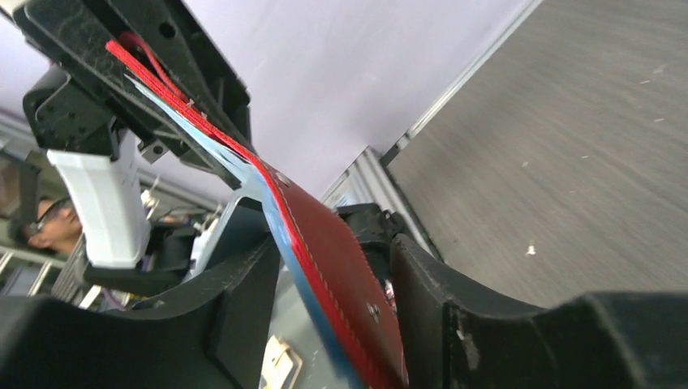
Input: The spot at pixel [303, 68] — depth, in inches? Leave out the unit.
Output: 25
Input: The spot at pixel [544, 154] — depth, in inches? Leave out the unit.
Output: 18
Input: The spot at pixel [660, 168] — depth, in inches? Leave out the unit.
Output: 14
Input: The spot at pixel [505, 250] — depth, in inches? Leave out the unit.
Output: 17
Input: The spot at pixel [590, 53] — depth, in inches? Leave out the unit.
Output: 18
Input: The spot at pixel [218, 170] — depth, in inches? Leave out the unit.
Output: 8
